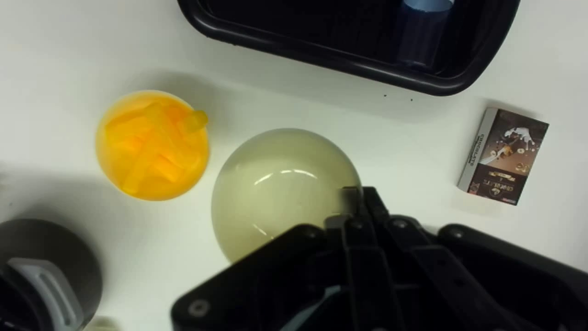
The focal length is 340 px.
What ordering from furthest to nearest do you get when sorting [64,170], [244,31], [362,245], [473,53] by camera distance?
[64,170] → [473,53] → [244,31] → [362,245]

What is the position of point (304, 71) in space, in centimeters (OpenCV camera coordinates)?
(0.8, -7.9, 28.1)

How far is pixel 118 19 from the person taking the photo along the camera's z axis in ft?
0.864

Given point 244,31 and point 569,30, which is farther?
point 569,30

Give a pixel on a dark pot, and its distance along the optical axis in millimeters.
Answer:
(51,257), 251 millimeters

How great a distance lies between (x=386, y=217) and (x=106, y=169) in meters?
0.206

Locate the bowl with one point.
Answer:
(285, 193)

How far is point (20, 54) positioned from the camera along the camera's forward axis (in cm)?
26.4

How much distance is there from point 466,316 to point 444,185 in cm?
26.1

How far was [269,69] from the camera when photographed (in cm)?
27.9

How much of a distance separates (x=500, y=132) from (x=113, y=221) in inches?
13.45

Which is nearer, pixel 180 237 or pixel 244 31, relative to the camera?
pixel 244 31

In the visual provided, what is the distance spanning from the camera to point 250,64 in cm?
27.7

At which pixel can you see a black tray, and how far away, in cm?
[321, 57], 24.6 cm

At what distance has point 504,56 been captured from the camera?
290 mm

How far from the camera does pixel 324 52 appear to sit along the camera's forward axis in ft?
0.805

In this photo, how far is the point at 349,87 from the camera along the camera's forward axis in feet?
0.941

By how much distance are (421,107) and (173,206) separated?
0.234 m

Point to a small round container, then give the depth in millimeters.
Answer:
(154,149), 248 millimeters

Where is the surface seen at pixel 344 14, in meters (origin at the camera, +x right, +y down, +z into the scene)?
(0.040, -0.121, 0.269)

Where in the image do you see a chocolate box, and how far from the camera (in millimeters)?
[505,156], 291 millimeters

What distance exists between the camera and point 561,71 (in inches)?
11.69
